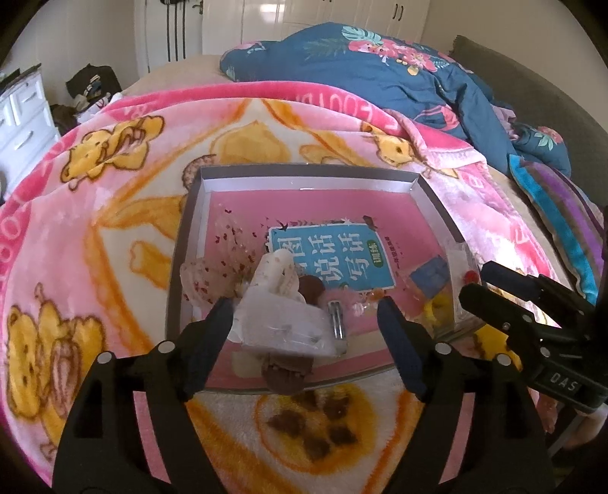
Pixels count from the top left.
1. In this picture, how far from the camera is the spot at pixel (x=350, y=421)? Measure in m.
0.141
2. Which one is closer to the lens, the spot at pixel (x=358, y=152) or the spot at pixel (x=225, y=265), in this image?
spot at pixel (x=225, y=265)
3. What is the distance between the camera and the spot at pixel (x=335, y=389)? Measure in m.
0.159
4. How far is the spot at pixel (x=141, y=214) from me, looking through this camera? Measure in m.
0.229
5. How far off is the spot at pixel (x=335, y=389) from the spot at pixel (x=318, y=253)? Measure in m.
0.130
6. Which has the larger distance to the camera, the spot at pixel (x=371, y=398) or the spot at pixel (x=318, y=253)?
spot at pixel (x=318, y=253)
